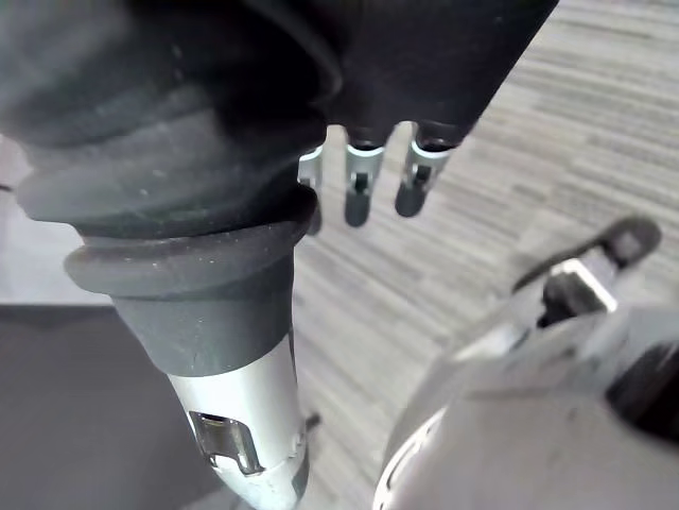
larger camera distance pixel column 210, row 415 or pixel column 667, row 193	pixel column 667, row 193
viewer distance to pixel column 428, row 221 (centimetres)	66.3
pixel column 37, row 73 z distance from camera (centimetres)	3.3
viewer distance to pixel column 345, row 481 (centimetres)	71.8
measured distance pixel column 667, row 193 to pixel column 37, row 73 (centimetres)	70.5
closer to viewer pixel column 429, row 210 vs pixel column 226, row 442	pixel column 226, row 442
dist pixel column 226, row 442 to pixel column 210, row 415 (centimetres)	0.9
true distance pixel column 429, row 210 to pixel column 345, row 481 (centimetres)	62.1
